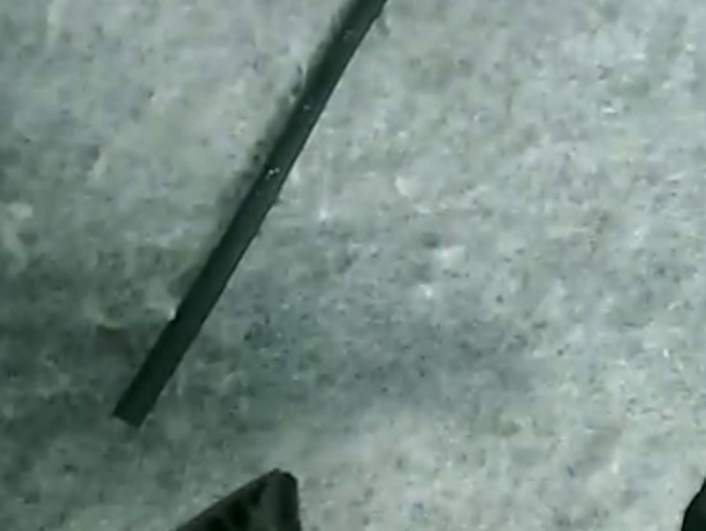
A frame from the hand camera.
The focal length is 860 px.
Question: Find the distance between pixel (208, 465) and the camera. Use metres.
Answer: 0.163 metres

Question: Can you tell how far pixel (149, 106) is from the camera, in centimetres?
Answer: 17.5 centimetres

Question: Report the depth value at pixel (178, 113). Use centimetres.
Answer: 17.4 centimetres

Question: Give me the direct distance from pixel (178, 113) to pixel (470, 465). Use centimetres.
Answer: 8.9 centimetres

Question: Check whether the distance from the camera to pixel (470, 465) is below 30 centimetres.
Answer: Yes

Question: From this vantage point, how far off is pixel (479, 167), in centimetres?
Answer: 17.1 centimetres

